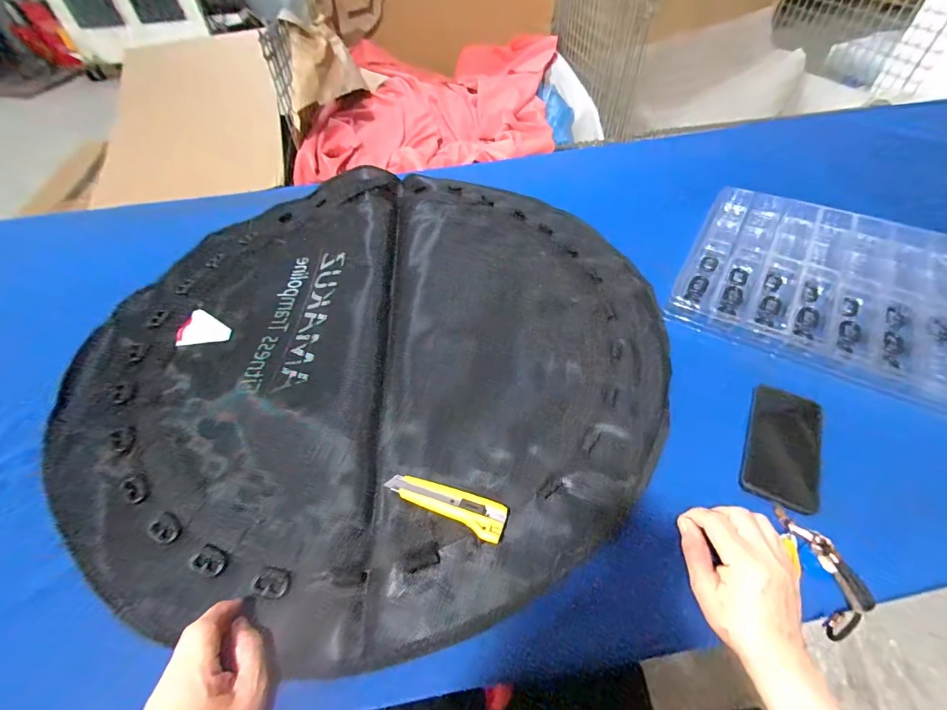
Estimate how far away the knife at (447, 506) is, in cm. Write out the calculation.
Edges: (394, 476), (504, 531)
True size parallel to the image plane: about 14.2 cm
Size in pixels = sqrt((504 - 394)^2 + (531 - 476)^2) = 123 px
Focal length: about 400 px
Depth = focal length * true size / size in pixels = 400 * 14.2 / 123 = 46.2 cm
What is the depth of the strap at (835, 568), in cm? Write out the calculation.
Edges: (779, 506), (838, 641)
True size parallel to the image plane: about 15.3 cm
Size in pixels = sqrt((838 - 779)^2 + (641 - 506)^2) = 147 px
Depth = focal length * true size / size in pixels = 400 * 15.3 / 147 = 41.6 cm
